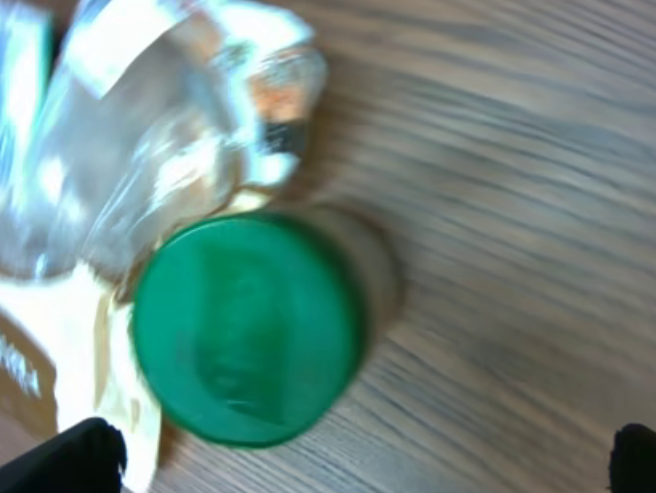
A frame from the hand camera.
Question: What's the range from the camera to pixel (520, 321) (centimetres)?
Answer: The camera is 20.1 centimetres from pixel (520, 321).

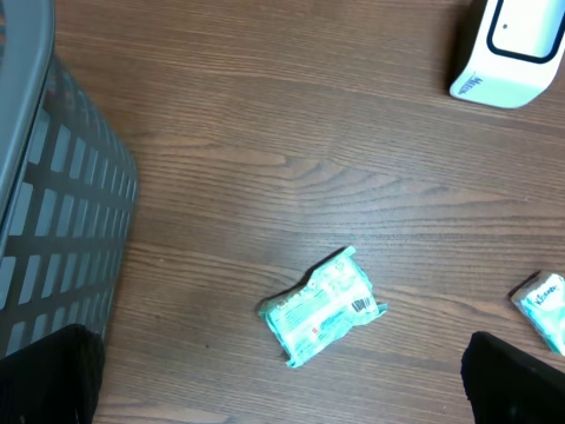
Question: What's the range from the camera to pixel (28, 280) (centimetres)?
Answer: The camera is 19.5 centimetres from pixel (28, 280).

